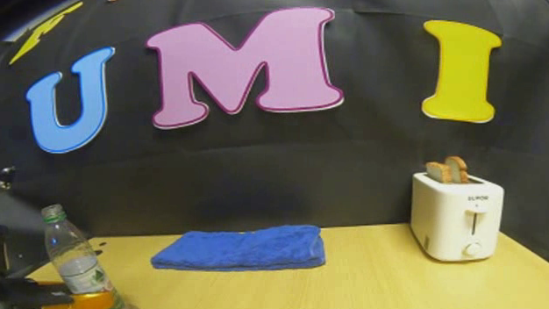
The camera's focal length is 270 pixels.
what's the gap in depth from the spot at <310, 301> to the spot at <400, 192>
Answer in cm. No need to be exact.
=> Along the optical axis, the spot at <400, 192> lies beyond the spot at <310, 301> by 19 centimetres.
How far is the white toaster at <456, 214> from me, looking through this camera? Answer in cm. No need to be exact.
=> The white toaster at <456, 214> appears at a camera distance of 30 centimetres.
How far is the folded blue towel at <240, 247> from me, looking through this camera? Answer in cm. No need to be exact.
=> The image puts the folded blue towel at <240, 247> at a depth of 46 centimetres.
